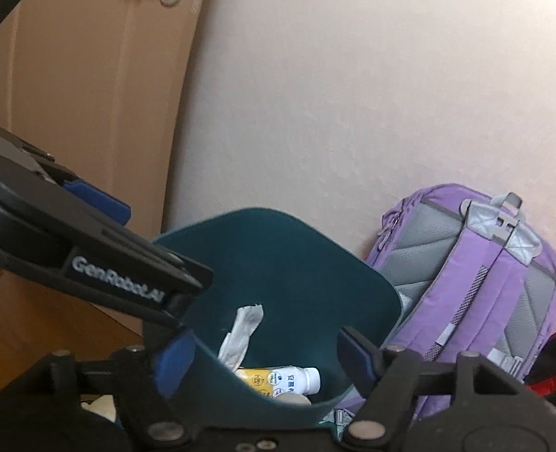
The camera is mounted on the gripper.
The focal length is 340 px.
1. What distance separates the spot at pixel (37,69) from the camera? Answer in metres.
0.667 metres
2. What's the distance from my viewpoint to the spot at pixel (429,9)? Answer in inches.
17.7 inches
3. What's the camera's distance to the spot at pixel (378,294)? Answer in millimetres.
370 millimetres
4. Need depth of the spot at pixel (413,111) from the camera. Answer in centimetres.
53.1 centimetres
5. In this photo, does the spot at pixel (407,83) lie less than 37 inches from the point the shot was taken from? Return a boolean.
True
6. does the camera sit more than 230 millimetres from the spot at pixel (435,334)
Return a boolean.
True
